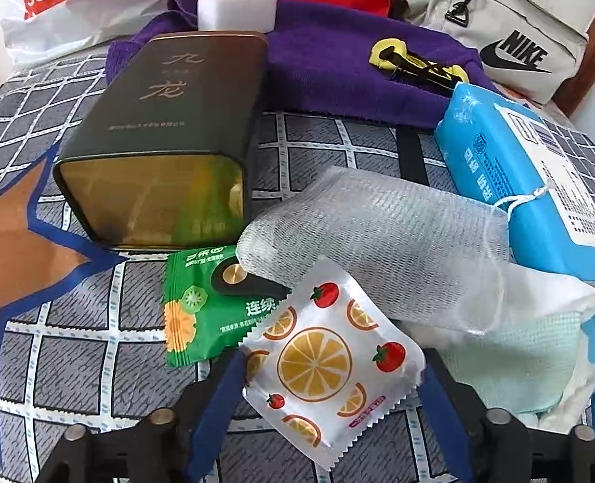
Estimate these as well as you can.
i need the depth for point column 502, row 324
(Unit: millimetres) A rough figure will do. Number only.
104

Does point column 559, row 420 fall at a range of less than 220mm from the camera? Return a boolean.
true

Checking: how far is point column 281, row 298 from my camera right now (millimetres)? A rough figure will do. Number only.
116

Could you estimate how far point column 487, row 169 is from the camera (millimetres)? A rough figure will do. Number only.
163

